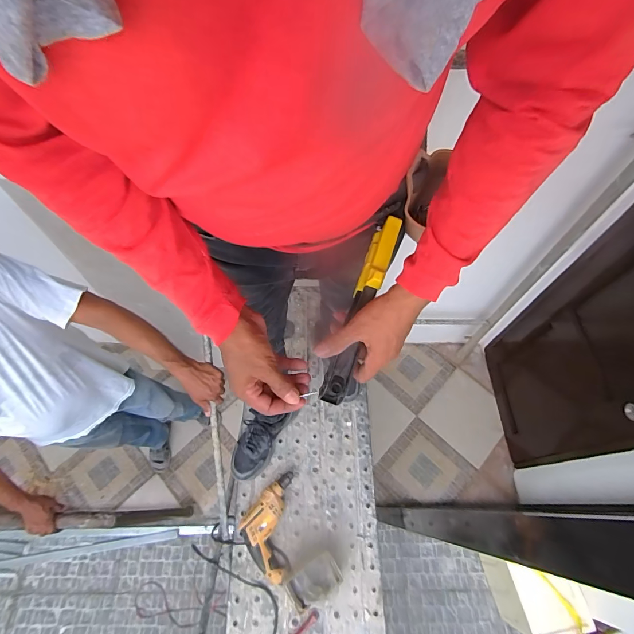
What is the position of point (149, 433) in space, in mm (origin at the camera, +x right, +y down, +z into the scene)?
(-785, 545, 1665)

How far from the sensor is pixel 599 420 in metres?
1.429

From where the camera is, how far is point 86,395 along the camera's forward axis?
1028 mm

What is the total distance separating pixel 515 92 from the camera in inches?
10.33

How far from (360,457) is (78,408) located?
0.855 meters

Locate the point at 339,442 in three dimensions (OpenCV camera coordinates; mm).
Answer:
(73, 406, 1143)

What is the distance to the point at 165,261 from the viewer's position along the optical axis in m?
0.342

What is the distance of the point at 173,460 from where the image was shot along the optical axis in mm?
1868

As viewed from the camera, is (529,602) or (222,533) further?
(529,602)

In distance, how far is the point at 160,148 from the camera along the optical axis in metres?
0.234

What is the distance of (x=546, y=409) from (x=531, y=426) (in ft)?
0.434

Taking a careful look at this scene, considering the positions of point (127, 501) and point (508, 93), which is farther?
point (127, 501)

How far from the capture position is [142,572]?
1716 mm

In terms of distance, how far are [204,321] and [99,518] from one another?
1169mm

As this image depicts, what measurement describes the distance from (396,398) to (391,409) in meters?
0.068

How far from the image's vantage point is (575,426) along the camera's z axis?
156.0 cm

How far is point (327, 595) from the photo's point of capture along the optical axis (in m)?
0.866

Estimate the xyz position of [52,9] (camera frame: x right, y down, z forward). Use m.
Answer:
(-0.118, -0.137, 0.158)

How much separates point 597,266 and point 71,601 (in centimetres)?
278.2

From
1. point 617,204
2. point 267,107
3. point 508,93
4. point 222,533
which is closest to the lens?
point 267,107

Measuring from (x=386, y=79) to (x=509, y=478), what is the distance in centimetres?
220.2

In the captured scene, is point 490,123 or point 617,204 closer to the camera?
point 490,123

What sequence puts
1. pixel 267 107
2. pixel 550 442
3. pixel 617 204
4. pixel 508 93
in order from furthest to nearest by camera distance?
1. pixel 550 442
2. pixel 617 204
3. pixel 508 93
4. pixel 267 107
